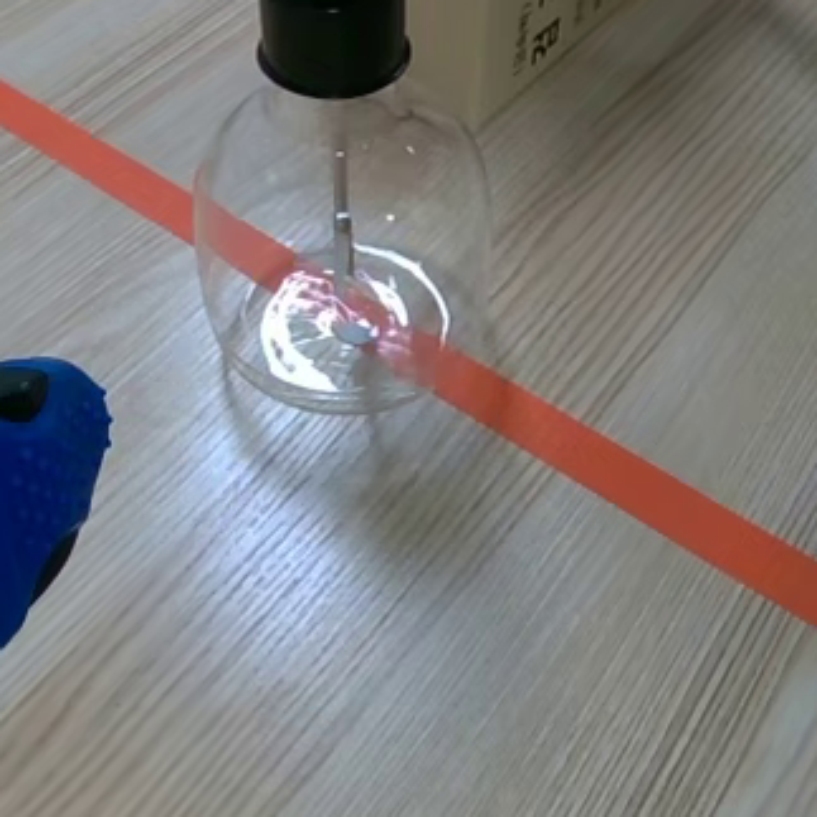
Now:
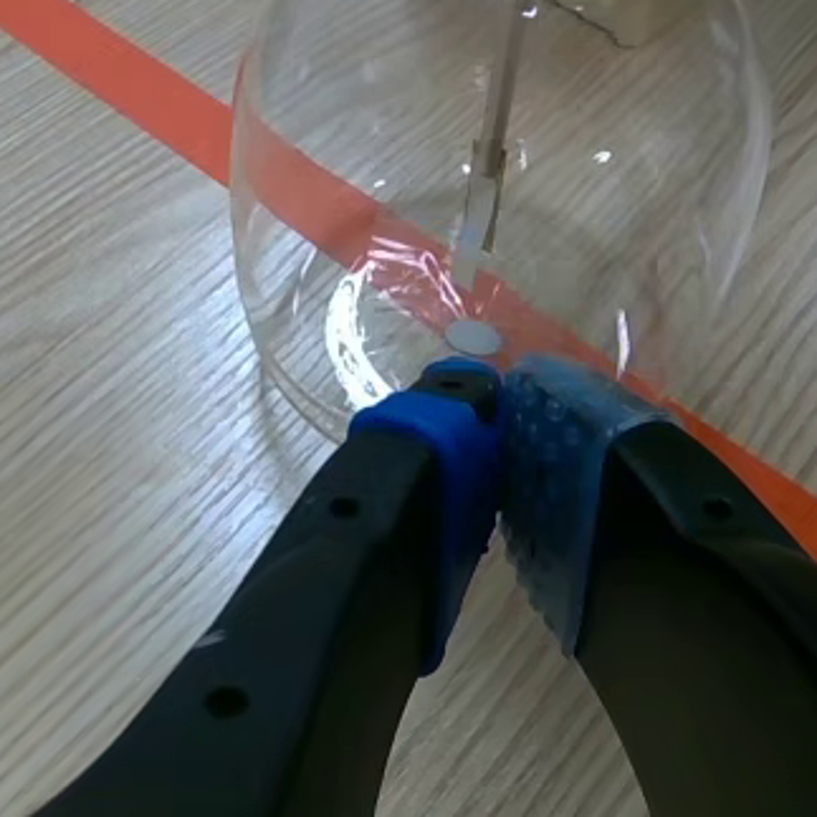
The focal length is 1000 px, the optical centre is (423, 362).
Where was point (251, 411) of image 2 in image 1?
[219, 383]
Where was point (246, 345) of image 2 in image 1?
[214, 345]
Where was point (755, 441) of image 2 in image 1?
[529, 381]
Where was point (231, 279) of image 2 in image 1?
[202, 308]
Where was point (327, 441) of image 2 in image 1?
[266, 397]
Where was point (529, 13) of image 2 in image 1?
[341, 153]
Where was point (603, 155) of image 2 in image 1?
[386, 218]
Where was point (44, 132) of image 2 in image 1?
[81, 221]
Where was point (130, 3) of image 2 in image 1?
[131, 132]
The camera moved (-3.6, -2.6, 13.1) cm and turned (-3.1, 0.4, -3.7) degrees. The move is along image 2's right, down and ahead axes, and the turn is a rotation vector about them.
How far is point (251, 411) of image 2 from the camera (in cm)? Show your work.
In image 1: (219, 383)
Lens distortion: small
Without the rotation = (219, 383) rotated by (3.1, -0.4, 3.7) degrees = (212, 315)
Parallax in y = 315 - 411 = -96 px
Pixels from centre = 315 - 362 = -47 px
Depth = (focal length * move down - pixels from centre * move ahead) / parallax = (1000 * (-2.6) - (-47) * 13.1) / (-96) = (-2600 - (-615.7)) / (-96) = -1984.3 / (-96) = 20.7 cm
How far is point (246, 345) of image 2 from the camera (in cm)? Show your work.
In image 1: (214, 345)
Lens distortion: small
Without the rotation = (214, 345) rotated by (3.1, -0.4, 3.7) degrees = (209, 277)
Parallax in y = 277 - 345 = -68 px
Pixels from centre = 277 - 362 = -85 px
Depth = (focal length * move down - pixels from centre * move ahead) / parallax = (1000 * (-2.6) - (-85) * 13.1) / (-68) = (-2600 - (-1113.5)) / (-68) = -1486.5 / (-68) = 21.9 cm
